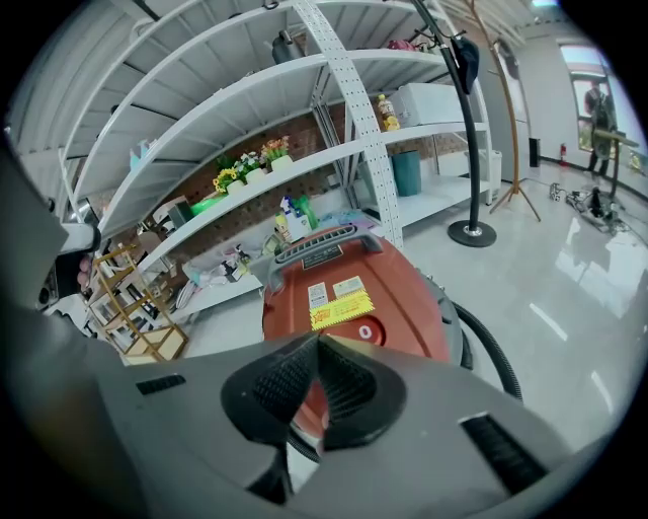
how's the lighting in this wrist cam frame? Bright indoor light, with some glare reflecting off the shiny floor.
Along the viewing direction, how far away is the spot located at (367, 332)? Its depth is about 11.6 cm.
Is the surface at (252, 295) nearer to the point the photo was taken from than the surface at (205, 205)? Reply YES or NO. NO
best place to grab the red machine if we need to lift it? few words By the grey handle on top
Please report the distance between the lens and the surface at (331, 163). About 113.5 cm.
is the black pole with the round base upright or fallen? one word Upright
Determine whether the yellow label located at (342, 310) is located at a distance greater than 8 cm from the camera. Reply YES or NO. YES
